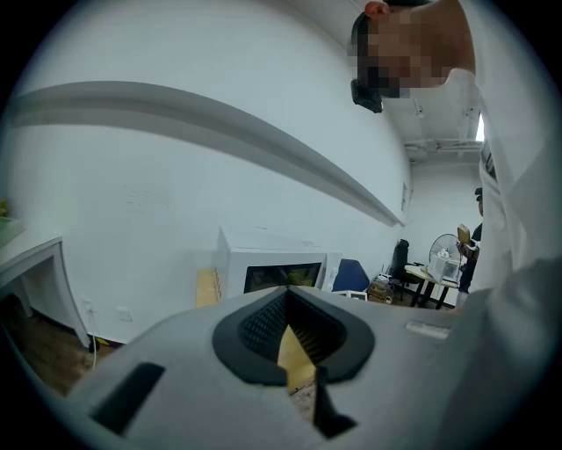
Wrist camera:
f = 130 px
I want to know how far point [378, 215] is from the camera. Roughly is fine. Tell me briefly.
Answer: 170 centimetres or so.
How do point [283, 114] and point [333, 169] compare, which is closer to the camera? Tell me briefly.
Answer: Point [283, 114], it seems.
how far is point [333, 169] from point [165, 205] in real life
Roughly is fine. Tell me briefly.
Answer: Best guess: 102 centimetres.
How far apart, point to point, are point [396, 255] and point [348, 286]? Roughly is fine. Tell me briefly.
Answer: 229 centimetres or so.
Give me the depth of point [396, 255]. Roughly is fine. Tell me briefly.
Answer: Somewhere near 231 centimetres.
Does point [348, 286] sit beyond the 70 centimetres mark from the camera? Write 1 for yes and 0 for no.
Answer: 1
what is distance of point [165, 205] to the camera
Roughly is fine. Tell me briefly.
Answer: Roughly 48 centimetres.
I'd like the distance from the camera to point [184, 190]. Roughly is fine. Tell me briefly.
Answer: Roughly 52 centimetres from the viewpoint.
